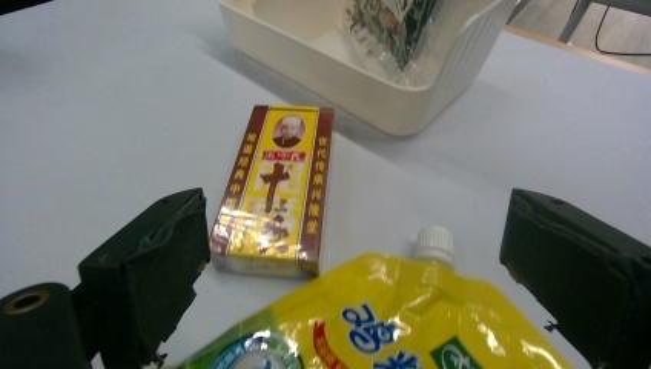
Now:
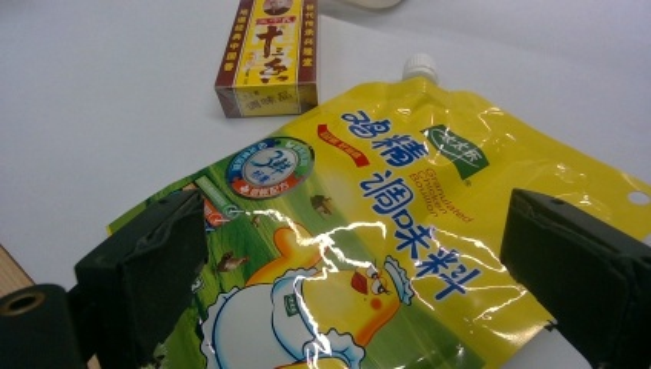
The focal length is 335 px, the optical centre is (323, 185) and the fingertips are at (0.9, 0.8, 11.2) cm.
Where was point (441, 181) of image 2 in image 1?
out of view
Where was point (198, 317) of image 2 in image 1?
out of view
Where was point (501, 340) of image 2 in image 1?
out of view
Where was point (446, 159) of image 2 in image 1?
out of view
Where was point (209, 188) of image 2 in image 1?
out of view
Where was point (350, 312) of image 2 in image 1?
out of view
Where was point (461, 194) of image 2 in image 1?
out of view
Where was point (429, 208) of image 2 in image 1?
out of view
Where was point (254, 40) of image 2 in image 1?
[257, 183]
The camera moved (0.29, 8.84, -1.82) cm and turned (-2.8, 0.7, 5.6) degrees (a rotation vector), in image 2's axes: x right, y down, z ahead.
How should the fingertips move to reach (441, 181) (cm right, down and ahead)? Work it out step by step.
Match in image 1: out of view, so can't triangulate
Depth ≈ 15.2 cm
Right of the camera = (x - centre x) * depth / focal length = (441 - 323) * 15.2 / 335 = 5.4 cm
Down from the camera = (y - centre y) * depth / focal length = (181 - 185) * 15.2 / 335 = -0.2 cm
From the fingertips = (right, down, depth) - fingertips = (5.4, -0.2, 15.2) - (0.9, 0.8, 11.2) = (4.5, -1.0, 4.0) cm
Would closing now pinch that exact spot? no
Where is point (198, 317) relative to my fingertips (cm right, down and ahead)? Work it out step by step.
Match in image 1: out of view, so can't triangulate
Depth ≈ 12.1 cm
Right of the camera = (x - centre x) * depth / focal length = (198 - 323) * 12.1 / 335 = -4.5 cm
Down from the camera = (y - centre y) * depth / focal length = (317 - 185) * 12.1 / 335 = 4.8 cm
From the fingertips = (right, down, depth) - fingertips = (-4.5, 4.8, 12.1) - (0.9, 0.8, 11.2) = (-5.4, 4.0, 0.9) cm
Would closing now pinch that exact spot? no
